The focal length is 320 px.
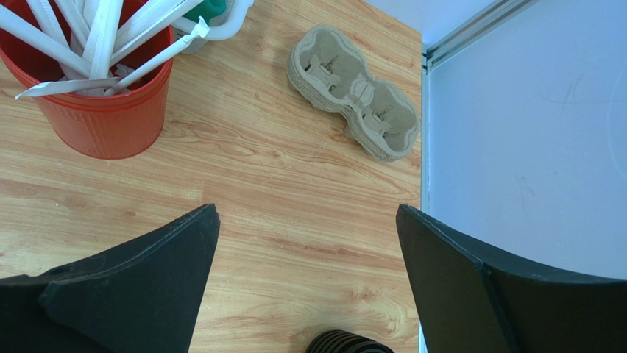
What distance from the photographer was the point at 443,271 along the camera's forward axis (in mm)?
99

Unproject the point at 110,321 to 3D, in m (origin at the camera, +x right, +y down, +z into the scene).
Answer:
(-0.044, 0.033, 0.070)

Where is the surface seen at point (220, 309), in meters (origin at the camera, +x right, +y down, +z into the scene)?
(-0.099, 0.150, 0.350)

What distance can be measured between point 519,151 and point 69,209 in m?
0.572

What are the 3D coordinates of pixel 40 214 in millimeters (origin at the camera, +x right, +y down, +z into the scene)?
(-254, 38, 296)

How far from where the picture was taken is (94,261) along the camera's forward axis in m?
0.082

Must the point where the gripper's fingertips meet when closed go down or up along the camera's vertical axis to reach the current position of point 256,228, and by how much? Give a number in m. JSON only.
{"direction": "down", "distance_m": 0.049}

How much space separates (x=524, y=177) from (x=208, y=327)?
0.461 metres

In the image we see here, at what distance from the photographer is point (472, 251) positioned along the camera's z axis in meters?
0.088

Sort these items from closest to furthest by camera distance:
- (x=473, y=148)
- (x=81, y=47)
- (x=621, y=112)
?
(x=81, y=47) < (x=621, y=112) < (x=473, y=148)

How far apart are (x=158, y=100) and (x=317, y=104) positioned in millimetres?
212

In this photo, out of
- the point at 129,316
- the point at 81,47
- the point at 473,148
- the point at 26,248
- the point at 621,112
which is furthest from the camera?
the point at 473,148

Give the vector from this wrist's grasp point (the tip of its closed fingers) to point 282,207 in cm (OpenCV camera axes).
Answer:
(-3.4, 2.5, 26.2)

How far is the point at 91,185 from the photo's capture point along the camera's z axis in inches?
12.59

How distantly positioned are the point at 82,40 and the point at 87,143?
0.088 meters

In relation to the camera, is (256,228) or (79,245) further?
(256,228)

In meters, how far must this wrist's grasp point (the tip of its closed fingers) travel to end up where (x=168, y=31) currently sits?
0.183

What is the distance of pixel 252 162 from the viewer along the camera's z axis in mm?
406

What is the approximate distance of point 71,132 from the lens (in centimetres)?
27.0

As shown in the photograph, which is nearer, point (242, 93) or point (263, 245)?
point (263, 245)

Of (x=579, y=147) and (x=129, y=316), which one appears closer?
(x=129, y=316)

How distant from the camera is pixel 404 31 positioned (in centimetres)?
60.6

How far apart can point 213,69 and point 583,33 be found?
1.647 feet

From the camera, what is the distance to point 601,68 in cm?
40.1

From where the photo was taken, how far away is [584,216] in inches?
14.87

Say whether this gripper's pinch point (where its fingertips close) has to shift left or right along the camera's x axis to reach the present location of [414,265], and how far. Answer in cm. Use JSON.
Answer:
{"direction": "right", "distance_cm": 4.3}

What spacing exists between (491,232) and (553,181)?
10.8 centimetres
